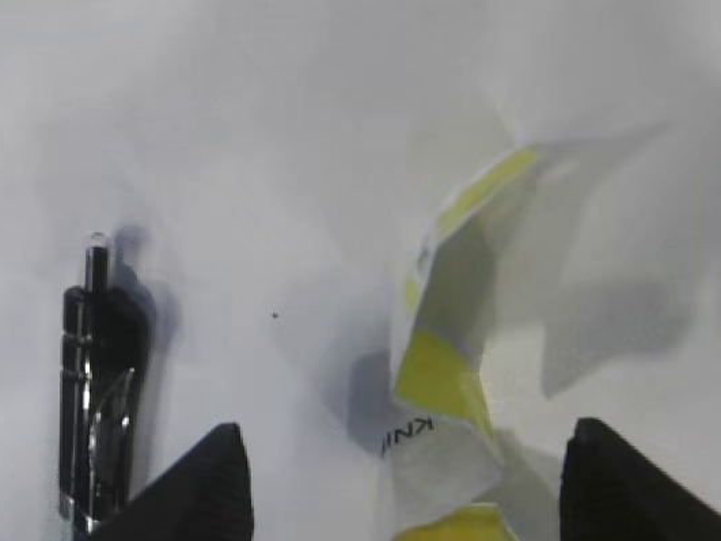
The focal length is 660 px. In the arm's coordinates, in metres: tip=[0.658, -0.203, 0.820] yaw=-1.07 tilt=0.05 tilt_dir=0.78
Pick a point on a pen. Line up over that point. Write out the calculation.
Pen: pixel (98, 394)
Going straight down, the gripper lands at: (402, 379)
Offset right in the image ≈ -0.060 m
Offset up in the image ≈ 0.002 m
Image right, in the arm's axes = (cos(yaw), sin(yaw)) = (cos(-1.07), sin(-1.07)) = (0.480, -0.877)
Image up, in the arm's axes = (-sin(yaw), cos(yaw)) = (0.877, 0.480)
Move = offset right * image right + offset up * image up = -0.060 * (0.480, -0.877) + 0.002 * (0.877, 0.480) = (-0.027, 0.054) m
Target = tip + move = (0.658, -0.203) + (-0.027, 0.054) = (0.631, -0.149) m
Distance to move = sqrt((-0.027)^2 + 0.054^2) = 0.060 m
Lined up to begin with (within 0.02 m)? 0.060 >= 0.02, so no
